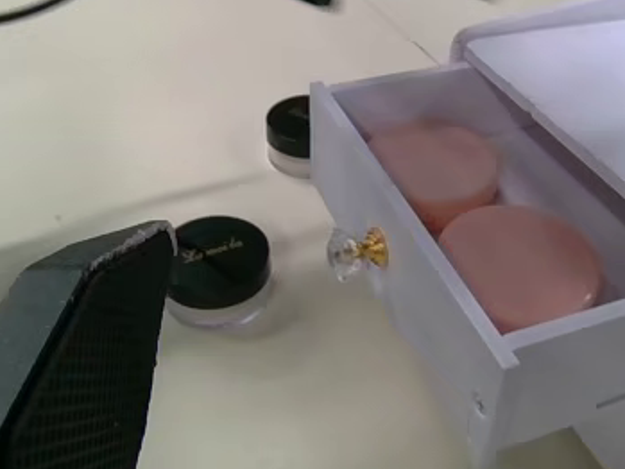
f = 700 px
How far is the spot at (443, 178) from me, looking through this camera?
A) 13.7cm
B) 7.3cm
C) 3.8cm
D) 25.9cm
D
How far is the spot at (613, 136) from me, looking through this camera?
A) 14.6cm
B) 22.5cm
B
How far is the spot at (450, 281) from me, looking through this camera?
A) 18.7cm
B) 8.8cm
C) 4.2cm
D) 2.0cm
A
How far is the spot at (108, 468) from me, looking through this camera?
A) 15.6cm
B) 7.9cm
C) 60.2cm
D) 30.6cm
B
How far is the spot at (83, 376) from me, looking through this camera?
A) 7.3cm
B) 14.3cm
A
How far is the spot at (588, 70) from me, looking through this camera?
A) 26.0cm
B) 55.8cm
A
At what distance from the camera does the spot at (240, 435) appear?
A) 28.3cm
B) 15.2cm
A
